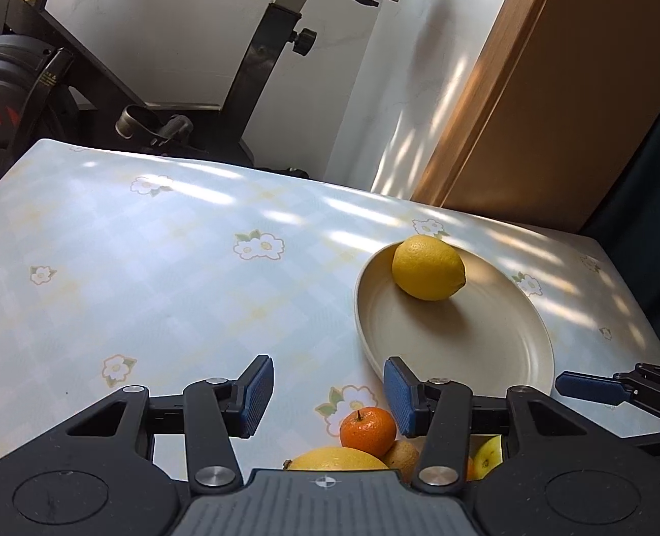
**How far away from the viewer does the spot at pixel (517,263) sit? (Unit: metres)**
0.430 m

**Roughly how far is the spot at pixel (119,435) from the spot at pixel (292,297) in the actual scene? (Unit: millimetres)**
237 mm

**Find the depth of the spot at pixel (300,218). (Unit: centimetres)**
37.3 cm

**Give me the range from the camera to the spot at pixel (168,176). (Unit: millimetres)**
366 mm

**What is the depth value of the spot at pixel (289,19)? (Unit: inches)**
21.8 in

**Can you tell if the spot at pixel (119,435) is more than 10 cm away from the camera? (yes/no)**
no

